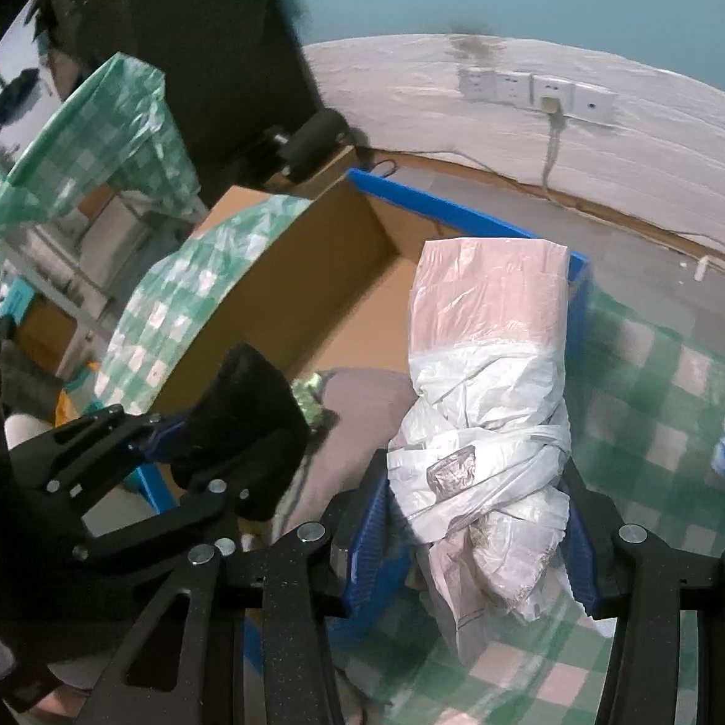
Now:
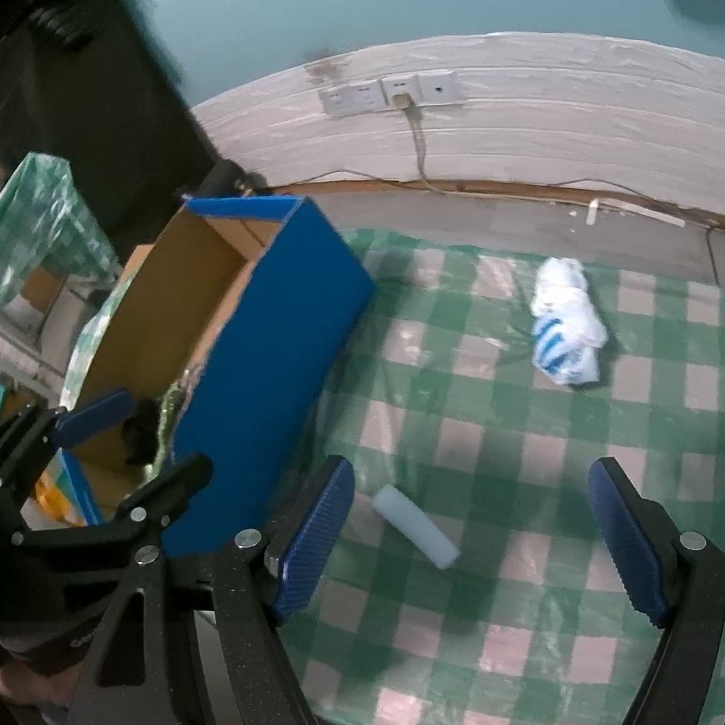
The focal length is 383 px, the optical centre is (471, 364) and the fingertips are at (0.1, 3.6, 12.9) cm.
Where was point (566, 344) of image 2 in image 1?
out of view
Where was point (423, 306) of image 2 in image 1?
[625, 383]
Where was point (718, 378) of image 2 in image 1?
out of view
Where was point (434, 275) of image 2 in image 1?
[642, 354]
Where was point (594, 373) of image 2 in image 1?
out of view
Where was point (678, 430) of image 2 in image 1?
out of view
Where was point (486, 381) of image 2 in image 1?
[669, 471]
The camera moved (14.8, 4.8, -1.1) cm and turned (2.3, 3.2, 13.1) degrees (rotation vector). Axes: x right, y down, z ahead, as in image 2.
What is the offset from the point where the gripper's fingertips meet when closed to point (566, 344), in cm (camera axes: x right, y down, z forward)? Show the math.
Match in image 1: out of view, so can't triangulate
Depth: about 23.8 cm
Right of the camera: about 6.1 cm
Down from the camera: about -1.2 cm
Offset = (right, down, depth) - fingertips = (6.1, -1.2, 23.8) - (0.1, 3.6, 12.9) = (6.0, -4.8, 10.9) cm
Between the fingers? no
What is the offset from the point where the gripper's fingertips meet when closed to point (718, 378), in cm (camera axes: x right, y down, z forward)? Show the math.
Match in image 1: out of view, so can't triangulate
Depth: about 25.7 cm
Right of the camera: about 19.5 cm
Down from the camera: about 1.2 cm
Offset = (right, down, depth) - fingertips = (19.5, 1.2, 25.7) - (0.1, 3.6, 12.9) = (19.4, -2.4, 12.8) cm
Between the fingers? no
